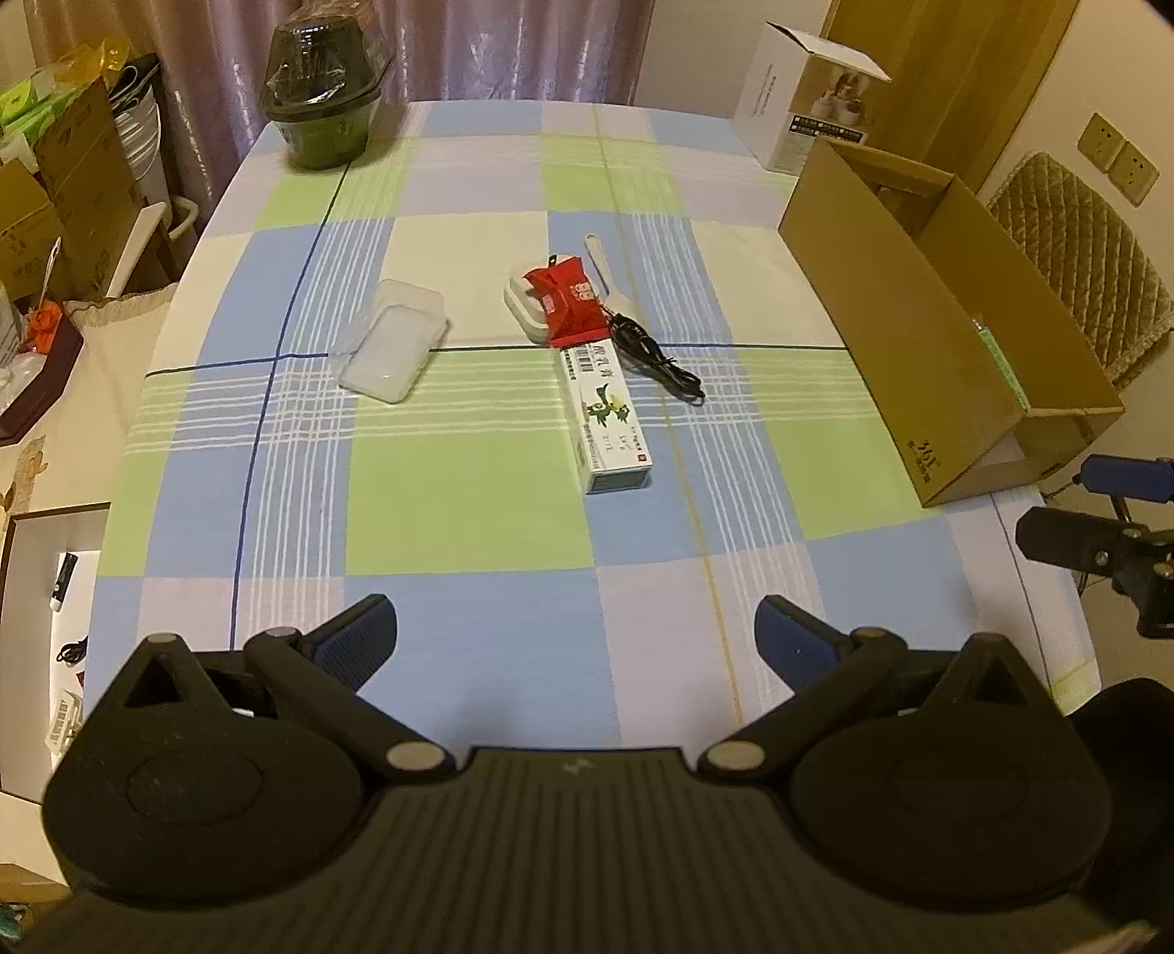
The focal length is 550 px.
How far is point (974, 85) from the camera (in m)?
0.574
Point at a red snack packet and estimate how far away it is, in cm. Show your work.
Pixel: (577, 319)
Edges: (544, 310), (594, 292)
Size in pixels = √((594 − 544)² + (310 − 292)²) = 53 px
Real size ≈ 3.7 cm
Depth = focal length × real size / size in pixels = 550 × 3.7 / 53 = 38.4 cm
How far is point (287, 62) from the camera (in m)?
0.361
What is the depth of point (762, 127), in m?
0.582
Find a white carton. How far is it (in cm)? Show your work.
Pixel: (613, 459)
Edges: (568, 425), (634, 410)
Size in pixels = √((634 − 568)² + (425 − 410)²) = 68 px
Real size ≈ 4.3 cm
Depth = focal length × real size / size in pixels = 550 × 4.3 / 68 = 34.8 cm
